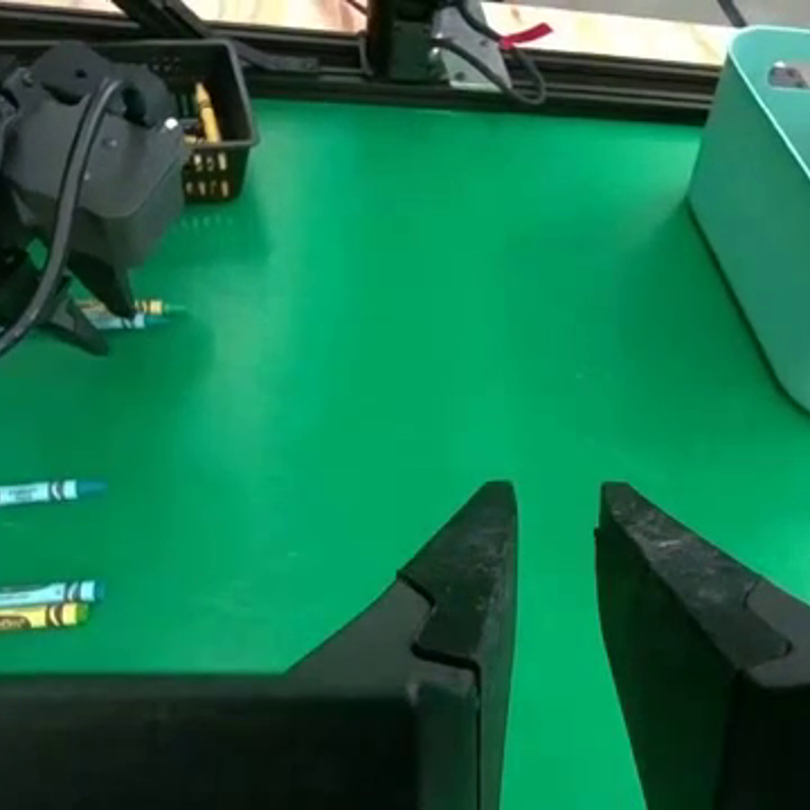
Cropping away the half of the image with the blue crayon at pixel (50, 491), which half would be kept, right or left?
right
After spinning the image half a turn, is the blue crayon at pixel (50, 491) on the right-hand side?
yes
